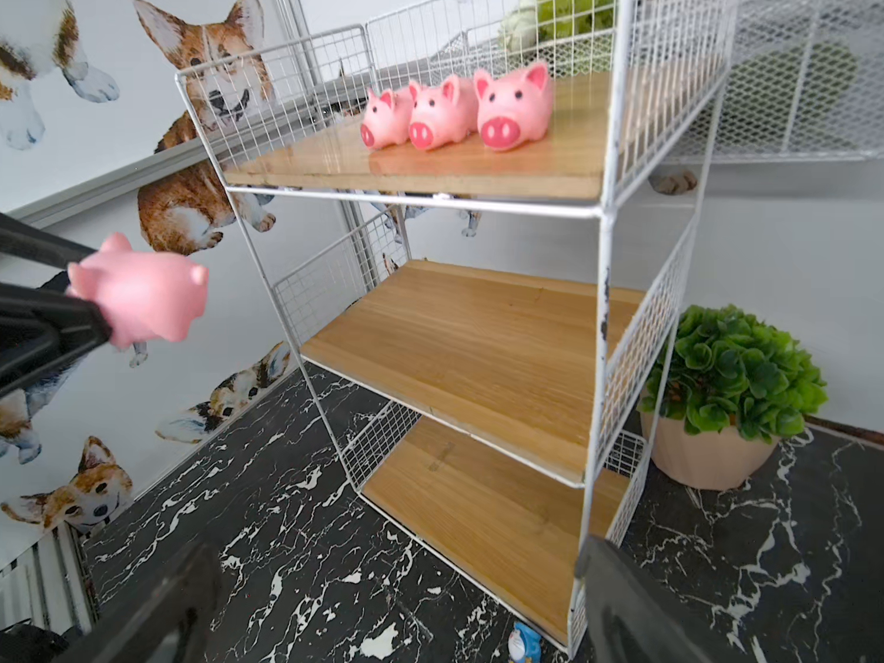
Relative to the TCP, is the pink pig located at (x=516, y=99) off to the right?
yes
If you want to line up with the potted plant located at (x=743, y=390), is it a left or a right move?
right
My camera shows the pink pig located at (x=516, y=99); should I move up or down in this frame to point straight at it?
up
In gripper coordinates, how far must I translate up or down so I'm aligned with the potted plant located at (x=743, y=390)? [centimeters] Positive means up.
-10.5
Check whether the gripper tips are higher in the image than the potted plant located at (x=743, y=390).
no
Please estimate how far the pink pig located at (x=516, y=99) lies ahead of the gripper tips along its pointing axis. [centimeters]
13.4
